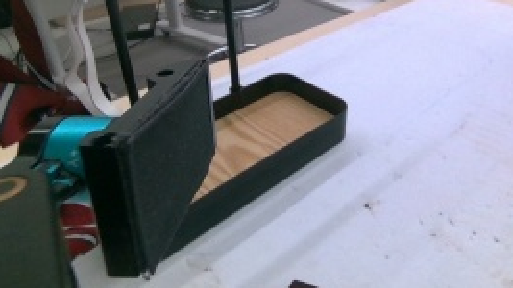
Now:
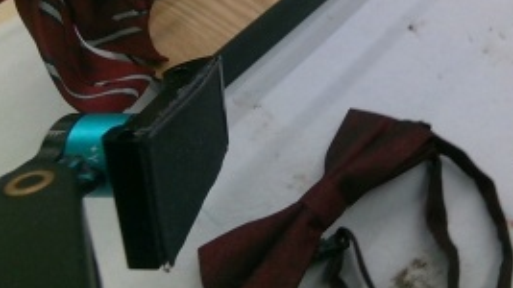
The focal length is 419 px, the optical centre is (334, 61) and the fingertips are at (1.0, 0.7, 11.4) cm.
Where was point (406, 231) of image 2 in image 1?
out of view
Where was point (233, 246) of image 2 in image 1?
out of view
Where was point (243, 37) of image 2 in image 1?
[209, 198]
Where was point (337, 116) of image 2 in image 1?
[280, 286]
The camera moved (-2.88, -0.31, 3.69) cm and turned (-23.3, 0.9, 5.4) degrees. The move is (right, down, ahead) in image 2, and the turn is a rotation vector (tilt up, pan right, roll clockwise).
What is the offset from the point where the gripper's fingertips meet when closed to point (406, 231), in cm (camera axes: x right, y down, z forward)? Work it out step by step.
Same point in image 1: out of view, so can't triangulate
Depth by eye ≈ 19.9 cm
Right of the camera = (x − centre x) × depth ÷ focal length = (406 − 334) × 19.9 ÷ 419 = 3.4 cm
Down from the camera = (y − centre y) × depth ÷ focal length = (231 − 61) × 19.9 ÷ 419 = 8.1 cm
Offset = (right, down, depth) − fingertips = (3.4, 8.1, 19.9) − (1.0, 0.7, 11.4) = (2.4, 7.4, 8.5) cm
Between the fingers? no
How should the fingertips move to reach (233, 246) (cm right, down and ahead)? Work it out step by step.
Same point in image 1: out of view, so can't triangulate
Depth by eye ≈ 18.2 cm
Right of the camera = (x − centre x) × depth ÷ focal length = (233 − 334) × 18.2 ÷ 419 = -4.4 cm
Down from the camera = (y − centre y) × depth ÷ focal length = (246 − 61) × 18.2 ÷ 419 = 8.0 cm
Offset = (right, down, depth) − fingertips = (-4.4, 8.0, 18.2) − (1.0, 0.7, 11.4) = (-5.4, 7.3, 6.8) cm
Between the fingers? no
